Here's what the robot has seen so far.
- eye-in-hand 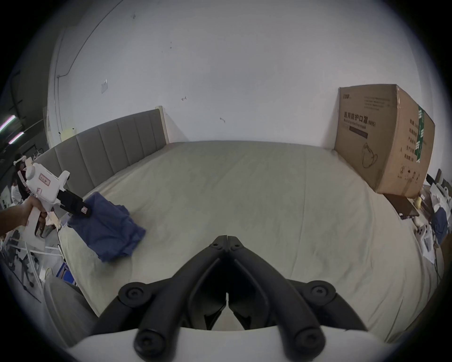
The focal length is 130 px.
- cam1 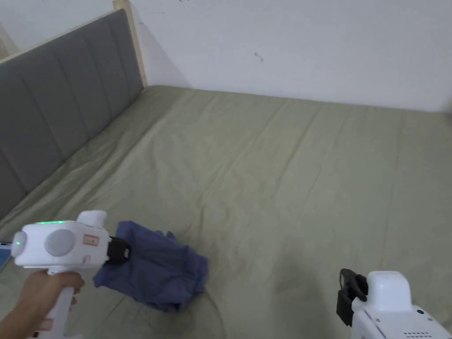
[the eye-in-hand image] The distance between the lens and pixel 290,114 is 0.832 m.
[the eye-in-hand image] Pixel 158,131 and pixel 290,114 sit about 1.117 m from each other.
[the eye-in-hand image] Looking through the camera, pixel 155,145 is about 1.059 m away.
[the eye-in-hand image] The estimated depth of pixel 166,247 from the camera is 0.275 m.
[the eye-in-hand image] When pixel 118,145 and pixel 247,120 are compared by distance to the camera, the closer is pixel 118,145.
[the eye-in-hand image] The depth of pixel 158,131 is 1.062 m.
